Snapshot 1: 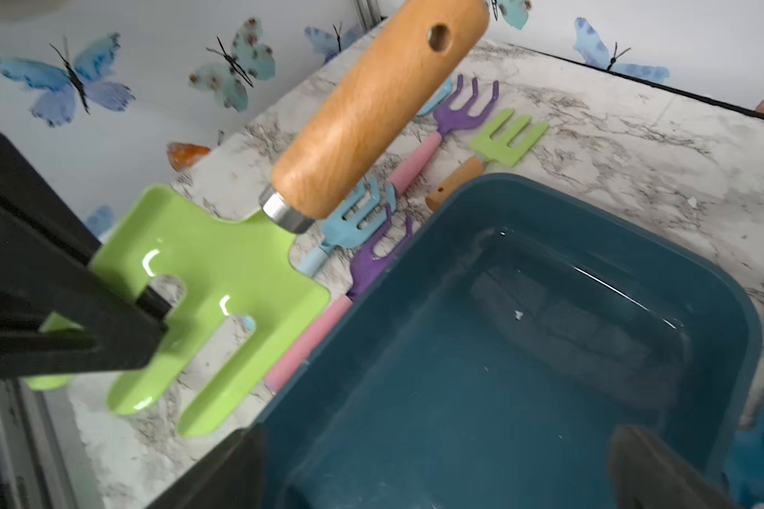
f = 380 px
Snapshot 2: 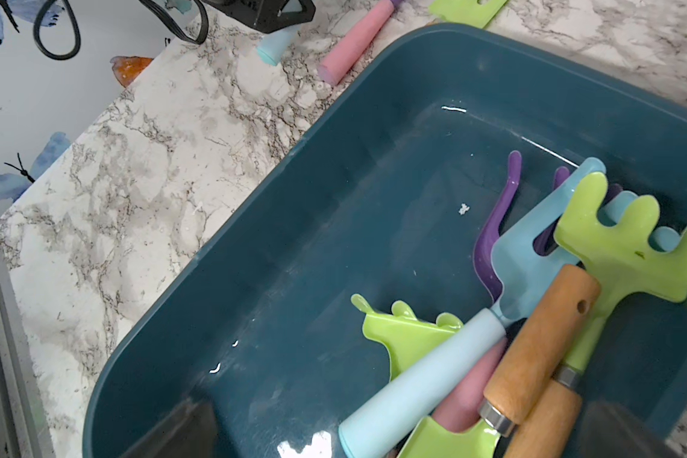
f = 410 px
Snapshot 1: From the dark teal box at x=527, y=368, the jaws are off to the left as seen in the photo.
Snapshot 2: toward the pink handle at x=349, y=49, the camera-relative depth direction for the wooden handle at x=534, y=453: farther
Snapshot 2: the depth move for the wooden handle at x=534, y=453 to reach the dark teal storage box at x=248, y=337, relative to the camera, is farther
